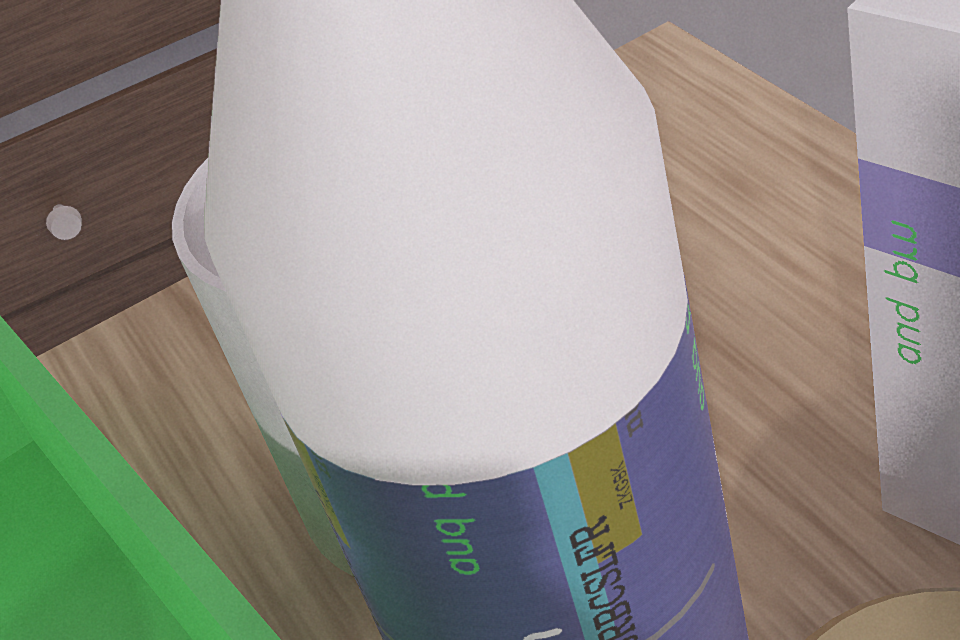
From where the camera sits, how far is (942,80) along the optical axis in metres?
0.29

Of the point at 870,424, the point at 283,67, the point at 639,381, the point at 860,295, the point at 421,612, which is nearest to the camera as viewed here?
the point at 283,67

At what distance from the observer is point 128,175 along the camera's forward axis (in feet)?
4.00

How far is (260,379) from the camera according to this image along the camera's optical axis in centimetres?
37.6

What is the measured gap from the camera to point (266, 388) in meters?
0.38

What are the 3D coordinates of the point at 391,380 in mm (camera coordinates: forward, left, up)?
(225, 13, -9)

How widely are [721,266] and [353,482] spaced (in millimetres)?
265

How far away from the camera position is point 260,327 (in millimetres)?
232

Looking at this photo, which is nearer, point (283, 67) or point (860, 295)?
point (283, 67)

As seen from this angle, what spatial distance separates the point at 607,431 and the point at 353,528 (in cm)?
5.2

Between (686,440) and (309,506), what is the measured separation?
176 mm

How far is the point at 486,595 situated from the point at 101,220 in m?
1.03

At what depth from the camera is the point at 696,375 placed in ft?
0.87

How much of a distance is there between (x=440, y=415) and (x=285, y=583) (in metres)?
0.22

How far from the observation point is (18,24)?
1137mm

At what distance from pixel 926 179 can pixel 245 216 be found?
0.16 m

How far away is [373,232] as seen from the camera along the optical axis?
21.2 cm

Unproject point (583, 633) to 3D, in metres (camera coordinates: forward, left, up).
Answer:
(0.268, -0.019, -0.056)

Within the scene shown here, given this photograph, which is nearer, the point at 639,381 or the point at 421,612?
the point at 639,381

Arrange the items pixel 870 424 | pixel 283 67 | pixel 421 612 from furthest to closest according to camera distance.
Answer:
pixel 870 424 > pixel 421 612 > pixel 283 67

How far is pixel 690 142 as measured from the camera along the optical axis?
1.781 feet

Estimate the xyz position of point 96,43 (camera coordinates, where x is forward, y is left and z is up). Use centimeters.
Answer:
(117.2, 30.2, 21.8)

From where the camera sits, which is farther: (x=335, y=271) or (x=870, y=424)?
(x=870, y=424)
